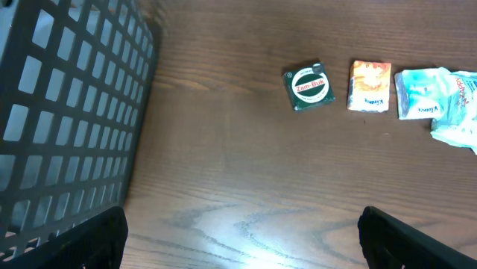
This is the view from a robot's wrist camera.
Q: How far left or right should I steer the arm to line up with the packet at (368, 97), in centimetres? Answer in a sentence.
A: Relative to the jaws, the side-to-side position of the packet at (368, 97) is 19.3 centimeters right.
Q: What's the distance from my viewpoint to the packet at (368, 97), in centimetres? Answer in a sentence.
A: The z-distance from the camera to the packet at (368, 97) is 36.2 centimeters.
